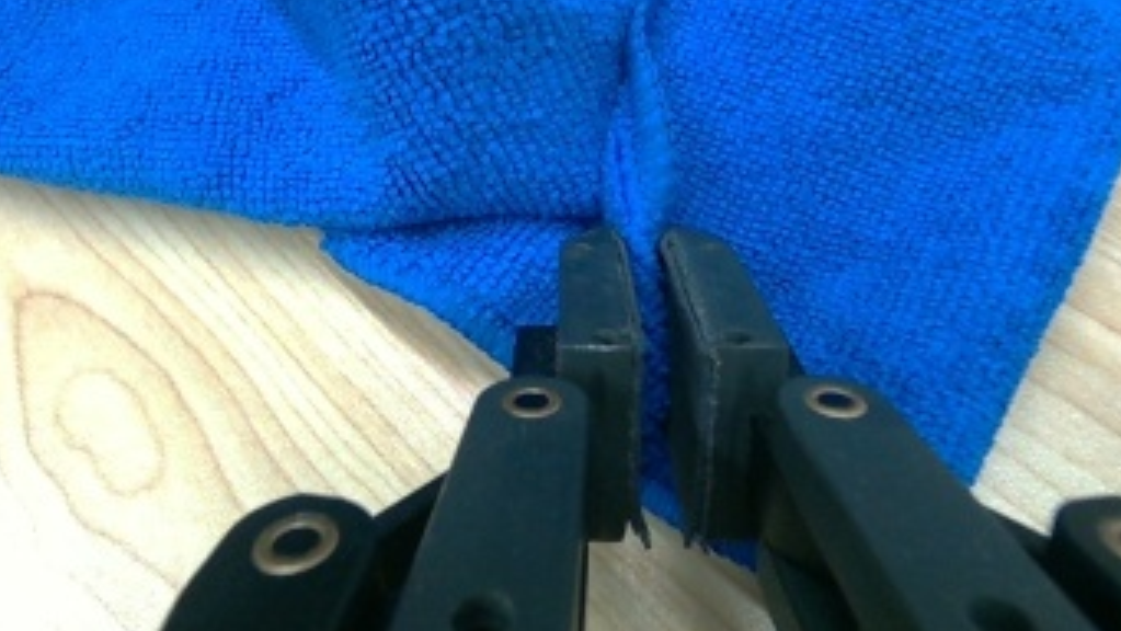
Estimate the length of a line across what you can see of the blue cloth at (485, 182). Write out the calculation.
Real size ≈ 16.4 cm
Opposite edges: (47, 182), (1109, 182)
Apparent size = 1109 - 47 = 1062 px
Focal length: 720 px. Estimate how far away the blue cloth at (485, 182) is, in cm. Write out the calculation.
Distance = focal length · real size / apparent size = 720 · 16.4 / 1062 = 11.1 cm
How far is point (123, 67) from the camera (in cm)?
12.7
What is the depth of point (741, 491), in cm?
7.8
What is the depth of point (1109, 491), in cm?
10.1
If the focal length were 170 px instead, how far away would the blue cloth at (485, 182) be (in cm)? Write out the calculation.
Distance = focal length · real size / apparent size = 170 · 16.4 / 1062 = 2.6 cm
